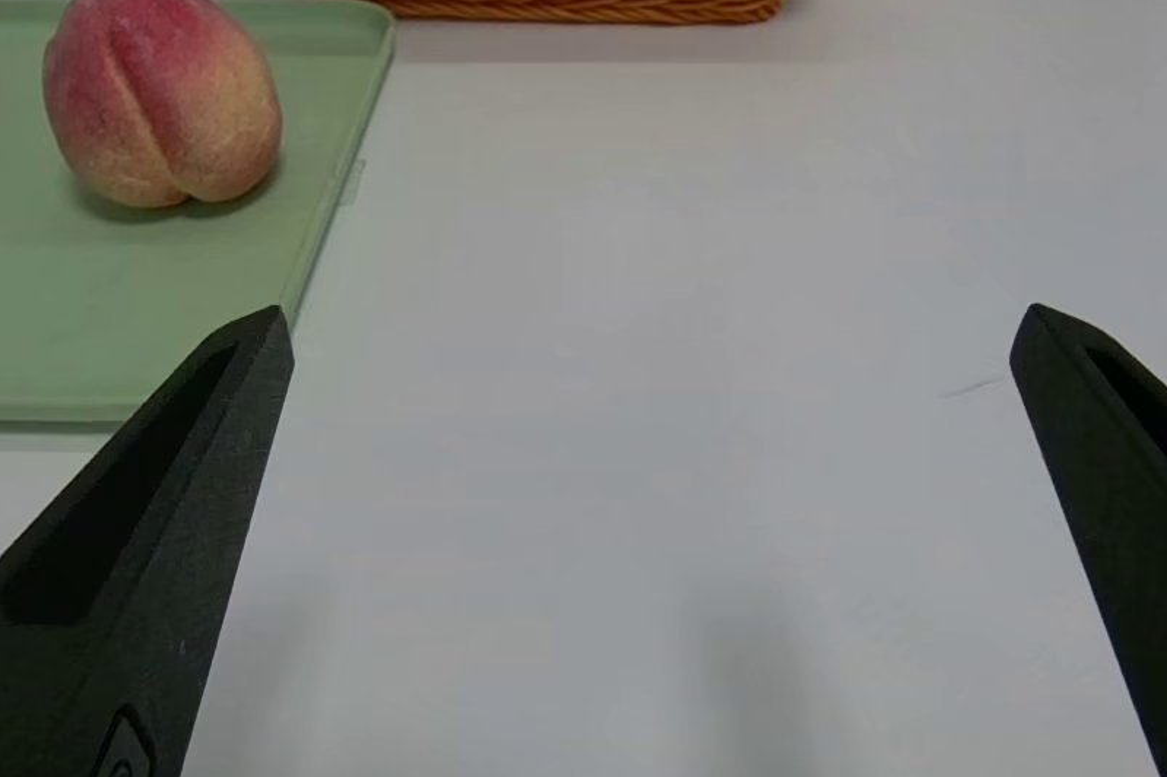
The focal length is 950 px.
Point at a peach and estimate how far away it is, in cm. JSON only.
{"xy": [154, 69], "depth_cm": 28.5}
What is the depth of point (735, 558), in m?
0.226
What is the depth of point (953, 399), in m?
0.265
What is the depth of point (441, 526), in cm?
23.3
